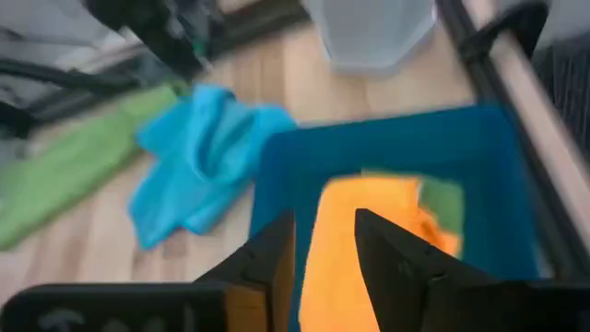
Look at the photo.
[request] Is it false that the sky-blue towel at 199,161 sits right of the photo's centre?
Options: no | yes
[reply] yes
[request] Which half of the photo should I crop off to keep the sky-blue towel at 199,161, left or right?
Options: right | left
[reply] right
